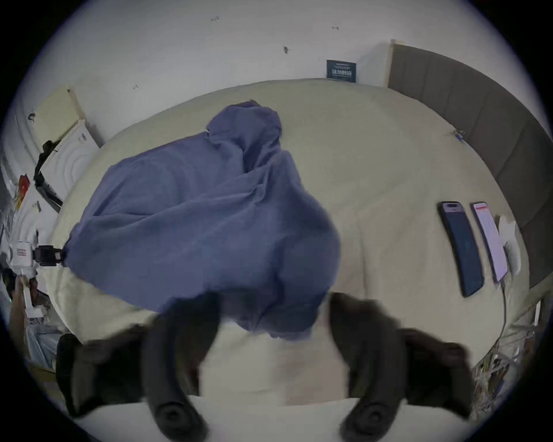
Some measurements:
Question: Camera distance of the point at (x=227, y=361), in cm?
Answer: 12.1 centimeters

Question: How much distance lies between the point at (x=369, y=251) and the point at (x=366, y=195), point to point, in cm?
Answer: 7.8 centimeters

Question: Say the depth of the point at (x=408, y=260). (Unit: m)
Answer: 0.148 meters

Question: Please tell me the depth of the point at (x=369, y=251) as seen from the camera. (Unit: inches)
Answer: 6.3 inches

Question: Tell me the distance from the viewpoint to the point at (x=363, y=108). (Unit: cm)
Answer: 34.0 centimeters

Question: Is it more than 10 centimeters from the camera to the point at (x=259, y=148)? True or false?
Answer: True

